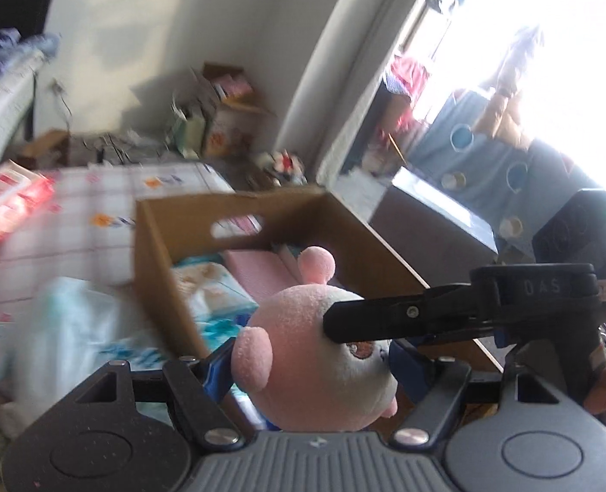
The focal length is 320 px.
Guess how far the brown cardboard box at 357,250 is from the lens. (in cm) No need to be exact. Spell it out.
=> Forty-four centimetres
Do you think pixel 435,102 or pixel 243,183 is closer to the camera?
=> Pixel 243,183
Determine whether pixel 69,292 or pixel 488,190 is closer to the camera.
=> Pixel 69,292
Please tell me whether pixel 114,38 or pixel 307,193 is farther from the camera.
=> Pixel 114,38
